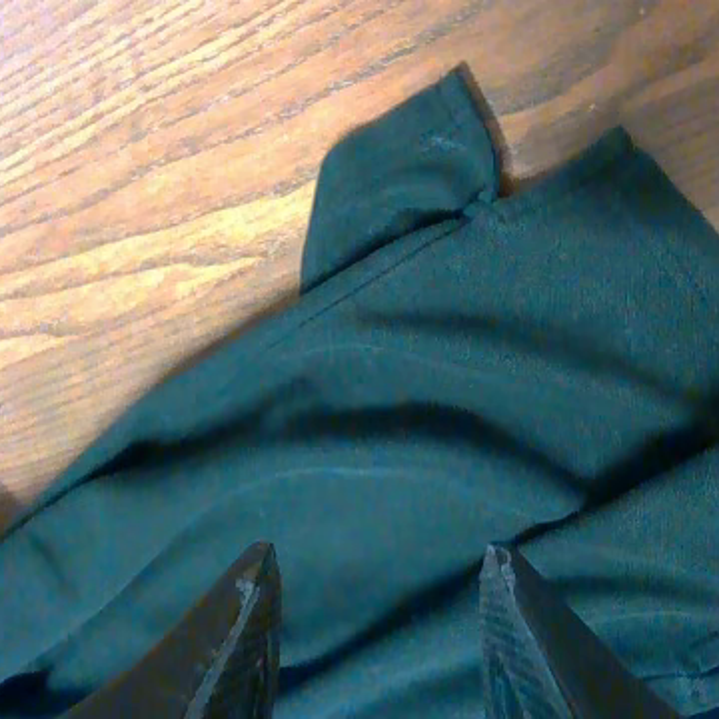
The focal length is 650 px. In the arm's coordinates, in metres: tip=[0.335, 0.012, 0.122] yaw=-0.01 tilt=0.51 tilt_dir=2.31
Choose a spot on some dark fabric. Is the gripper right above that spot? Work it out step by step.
Dark fabric: pixel (528, 382)
Where the gripper would land: (522, 438)
Gap right in the image ~ 0.002 m
Gap up in the image ~ 0.019 m
Image right, in the arm's axes = (cos(yaw), sin(yaw)) = (cos(-0.01), sin(-0.01)) = (1.000, -0.010)
Image up, in the arm's axes = (-sin(yaw), cos(yaw)) = (0.010, 1.000)
Move = gap right * image right + gap up * image up = 0.002 * (1.000, -0.010) + 0.019 * (0.010, 1.000) = (0.002, 0.019) m
New position = tip + move = (0.335, 0.012) + (0.002, 0.019) = (0.337, 0.031) m
Length of the move = sqrt(0.002**2 + 0.019**2) = 0.019 m
Lined up (within 0.02 m)? 0.019 < 0.02, so yes
